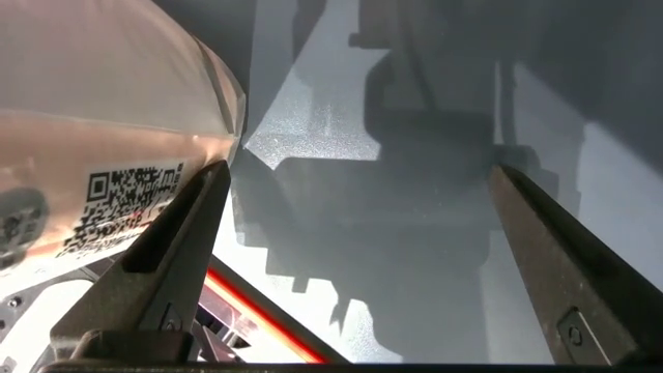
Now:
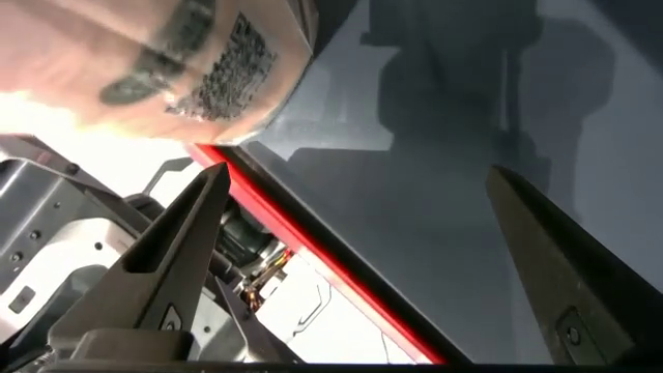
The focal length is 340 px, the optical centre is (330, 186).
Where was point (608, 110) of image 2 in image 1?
[510, 153]
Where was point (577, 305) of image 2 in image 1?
on the gripper
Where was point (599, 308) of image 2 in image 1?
on the gripper
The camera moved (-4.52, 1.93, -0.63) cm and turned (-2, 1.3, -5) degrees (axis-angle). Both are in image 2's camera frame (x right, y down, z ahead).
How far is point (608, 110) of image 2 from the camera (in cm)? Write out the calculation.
Same point in image 1: (510, 153)
Lens distortion: small
Corrected for the turn = (510, 153) rotated by (2, -1.3, 5) degrees = (503, 157)
Disparity in x = 503 - 608 = -105 px
Pixels from centre = 503 - 330 = 173 px
Depth = (focal length * move right - pixels from centre * move ahead) / disparity = (340 * (-4.52) - 173 * (-0.63)) / (-105) = (-1536.8 - (-108.99)) / (-105) = -1427.81 / (-105) = 13.6 cm
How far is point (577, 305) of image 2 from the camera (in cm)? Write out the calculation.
Same point in image 1: it moves with the camera, so can't triangulate
Depth by eye: about 7.5 cm
